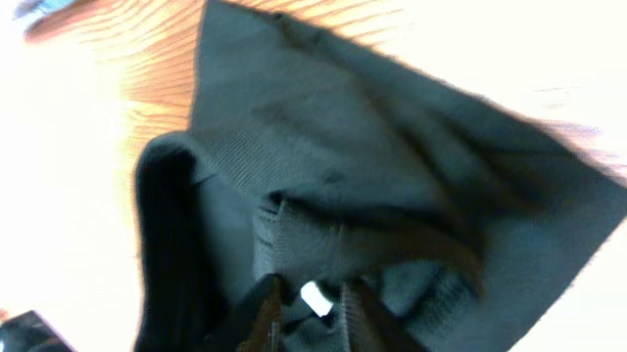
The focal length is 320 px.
estimated depth of pixel (463, 99) = 0.137 metres
sensor-to-pixel (63, 314) distance = 0.558 metres
farthest of pixel (442, 86) and pixel (39, 82) = Pixel (39, 82)
camera range to pixel (270, 277) = 0.088 metres
pixel (418, 230) camera depth = 0.112 metres
